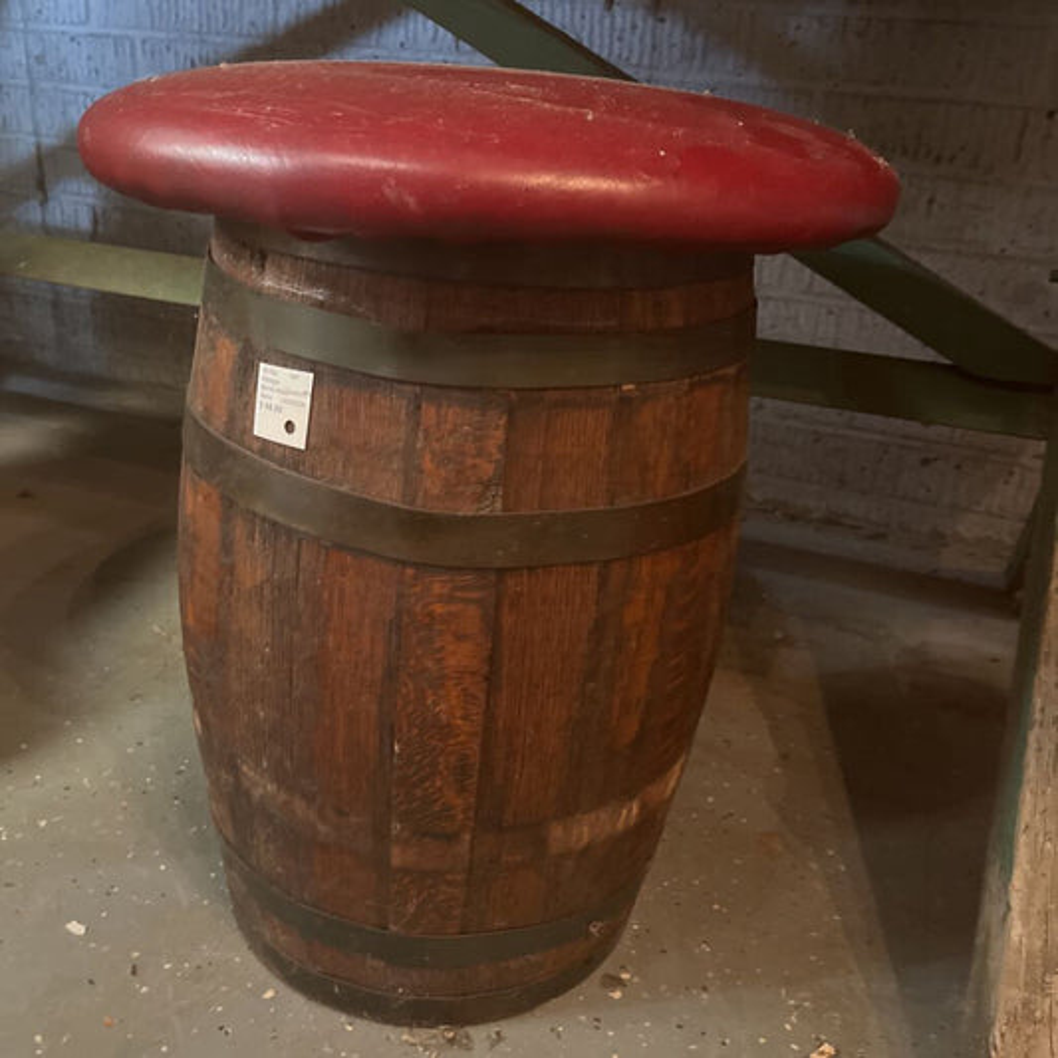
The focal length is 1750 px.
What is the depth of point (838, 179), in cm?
100.8
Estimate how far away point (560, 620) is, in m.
1.068
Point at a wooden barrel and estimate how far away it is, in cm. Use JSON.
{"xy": [455, 600], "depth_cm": 105.2}
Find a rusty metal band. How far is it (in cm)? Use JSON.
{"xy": [447, 527], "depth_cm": 103.5}
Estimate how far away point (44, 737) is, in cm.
154.4
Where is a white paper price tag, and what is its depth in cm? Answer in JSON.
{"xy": [282, 405], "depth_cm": 104.7}
